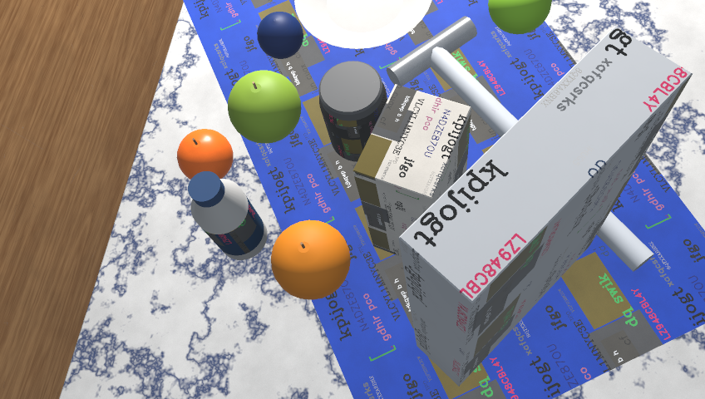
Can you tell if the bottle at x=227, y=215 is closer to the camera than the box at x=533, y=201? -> No
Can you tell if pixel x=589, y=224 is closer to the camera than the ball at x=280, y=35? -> Yes
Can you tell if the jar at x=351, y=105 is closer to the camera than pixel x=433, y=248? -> No
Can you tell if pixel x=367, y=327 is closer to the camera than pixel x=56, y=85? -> Yes
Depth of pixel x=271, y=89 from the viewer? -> 0.672m
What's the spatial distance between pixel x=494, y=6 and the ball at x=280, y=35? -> 0.241m
